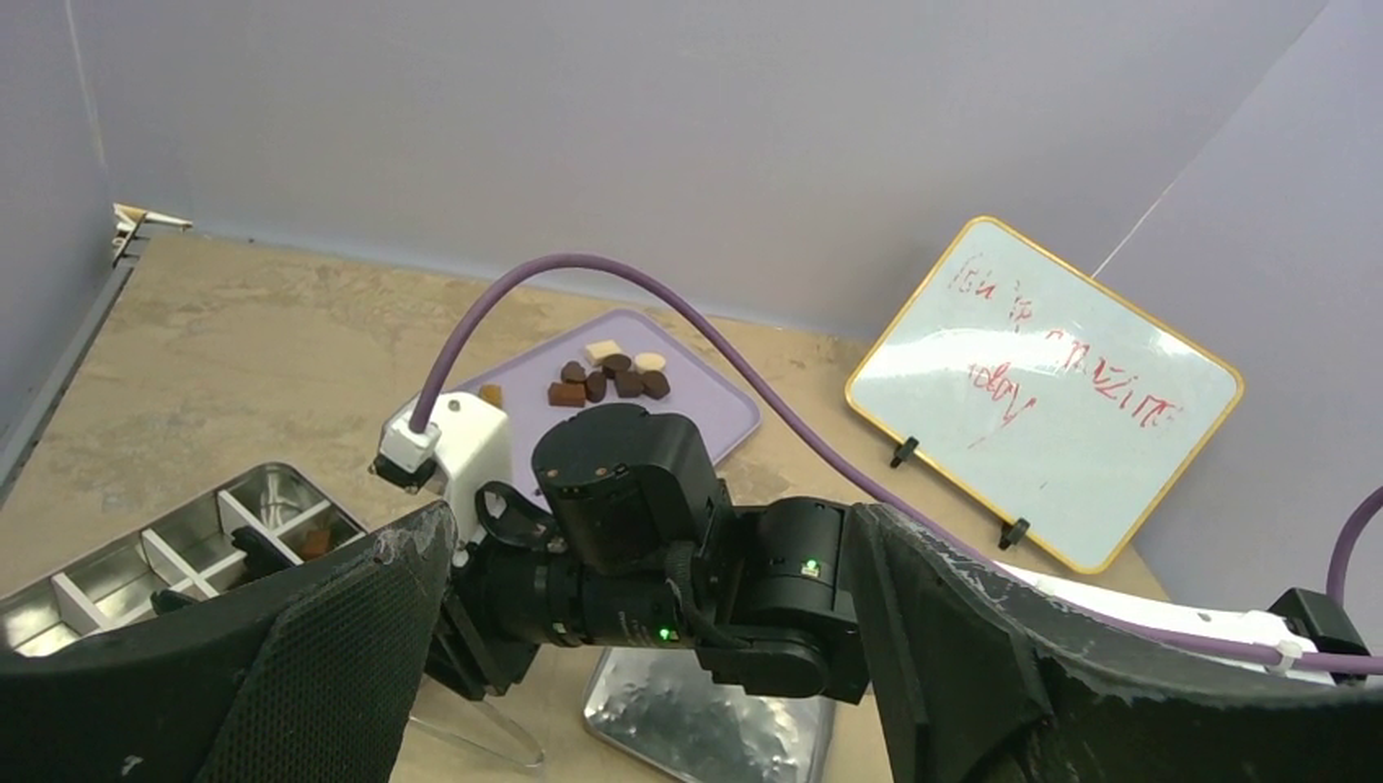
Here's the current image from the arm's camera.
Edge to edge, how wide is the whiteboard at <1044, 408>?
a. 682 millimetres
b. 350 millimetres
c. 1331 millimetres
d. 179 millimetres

b

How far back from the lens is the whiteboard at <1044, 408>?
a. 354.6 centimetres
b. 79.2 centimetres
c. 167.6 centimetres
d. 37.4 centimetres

b

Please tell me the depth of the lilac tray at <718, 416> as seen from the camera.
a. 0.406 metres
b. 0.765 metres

b

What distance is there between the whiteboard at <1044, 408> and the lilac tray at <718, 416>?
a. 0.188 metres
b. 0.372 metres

b

